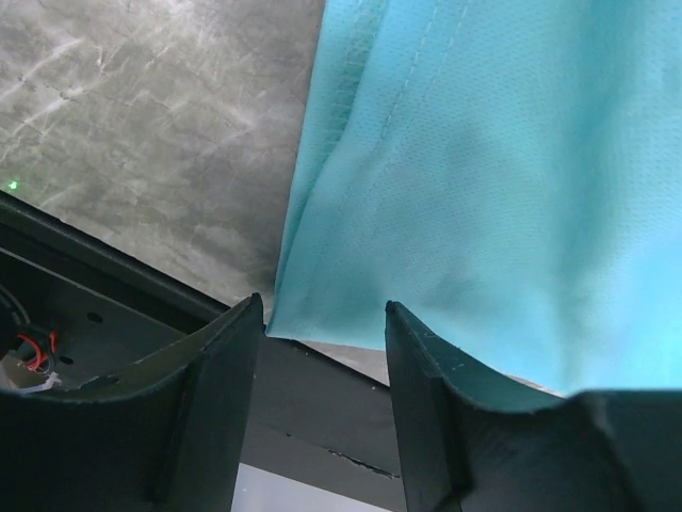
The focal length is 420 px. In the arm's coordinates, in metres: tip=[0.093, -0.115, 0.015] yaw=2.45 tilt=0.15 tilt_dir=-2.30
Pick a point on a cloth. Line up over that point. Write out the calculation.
Cloth: pixel (488, 176)
Where the gripper would land: (323, 292)
Offset right in the image ≈ 0.051 m
Offset up in the image ≈ 0.048 m
Image right, in the arm's axes = (cos(yaw), sin(yaw)) = (cos(2.45), sin(2.45)) = (-0.770, 0.638)
Image up, in the arm's axes = (-sin(yaw), cos(yaw)) = (-0.638, -0.770)
Move = offset right × image right + offset up × image up = 0.051 × (-0.770, 0.638) + 0.048 × (-0.638, -0.770) = (-0.070, -0.004) m
Goal = tip + move = (0.093, -0.115) + (-0.070, -0.004) = (0.023, -0.119) m
Distance to move = √((-0.070)² + (-0.004)²) = 0.070 m
Lined up already (within 0.02 m)? 0.070 ≥ 0.02, so no
